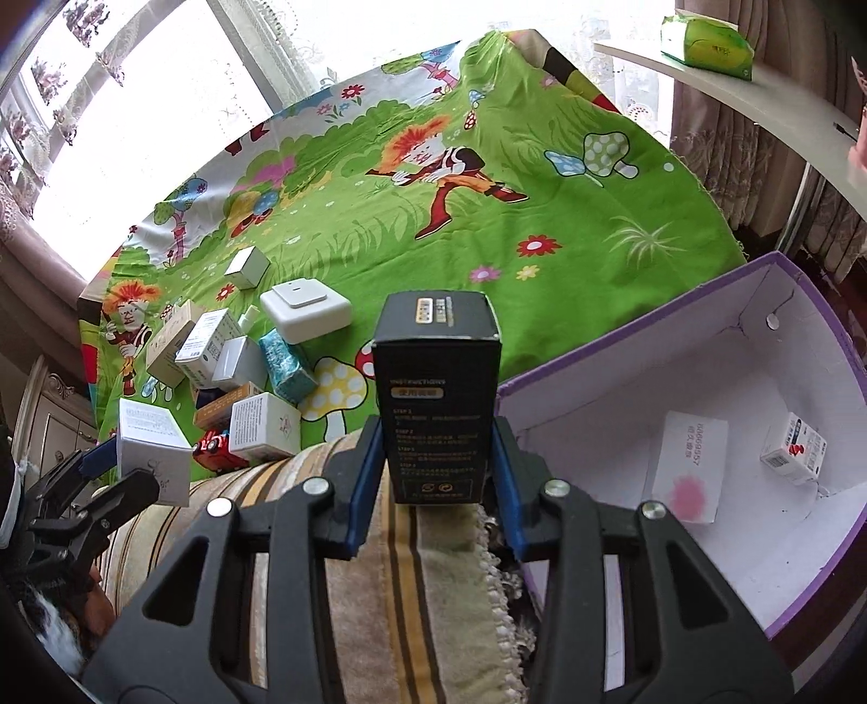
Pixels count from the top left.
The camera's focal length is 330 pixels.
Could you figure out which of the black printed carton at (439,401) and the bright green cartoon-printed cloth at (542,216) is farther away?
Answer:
the bright green cartoon-printed cloth
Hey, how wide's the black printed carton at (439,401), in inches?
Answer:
1.4 inches
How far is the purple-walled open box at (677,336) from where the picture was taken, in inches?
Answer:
8.8 inches
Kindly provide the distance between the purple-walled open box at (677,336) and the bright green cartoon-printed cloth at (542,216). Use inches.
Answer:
6.3 inches
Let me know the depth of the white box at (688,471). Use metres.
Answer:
0.190 metres
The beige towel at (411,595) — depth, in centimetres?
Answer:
10.2 centimetres
